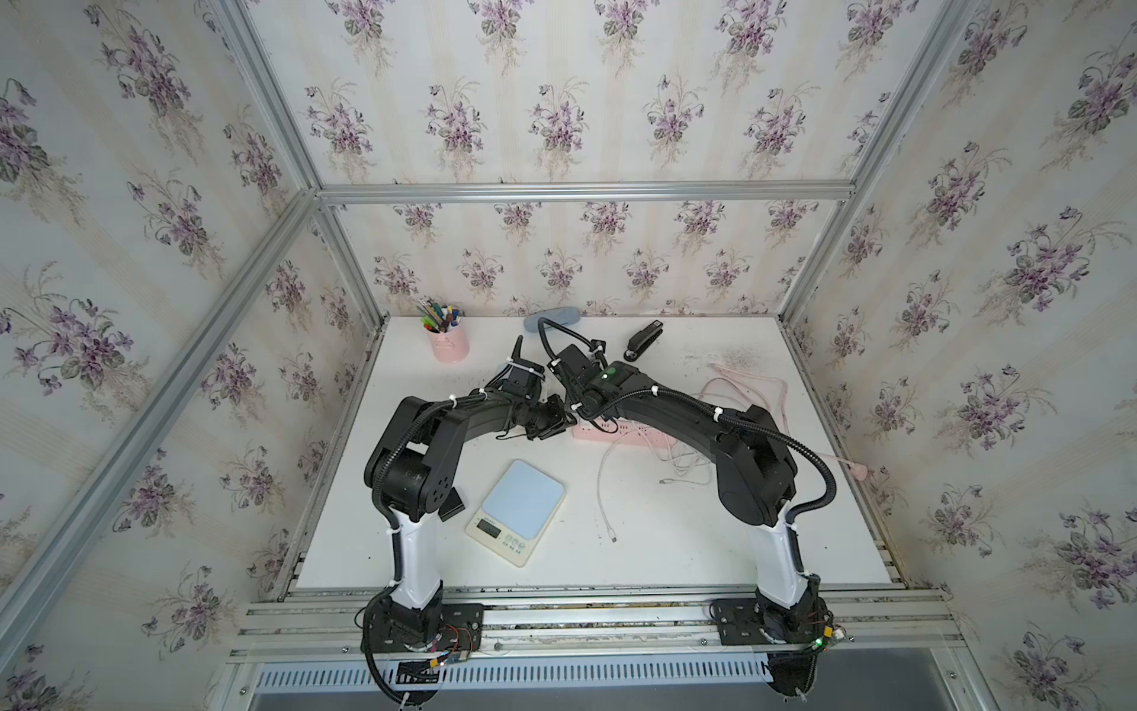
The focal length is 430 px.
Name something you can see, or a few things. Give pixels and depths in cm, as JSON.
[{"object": "blue cream kitchen scale", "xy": [511, 521], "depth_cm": 83.5}, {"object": "pink metal pen bucket", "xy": [452, 345], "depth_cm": 105.2}, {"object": "aluminium mounting rail", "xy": [523, 623], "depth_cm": 75.5}, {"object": "black stapler", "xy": [645, 338], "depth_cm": 112.4}]
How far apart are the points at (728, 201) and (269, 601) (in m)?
1.258
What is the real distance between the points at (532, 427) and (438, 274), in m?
0.531
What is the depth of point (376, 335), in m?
1.215
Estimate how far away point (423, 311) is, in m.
1.052
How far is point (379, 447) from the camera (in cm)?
53.9
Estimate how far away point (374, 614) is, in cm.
74.8
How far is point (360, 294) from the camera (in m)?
1.146
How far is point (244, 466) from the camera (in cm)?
76.8
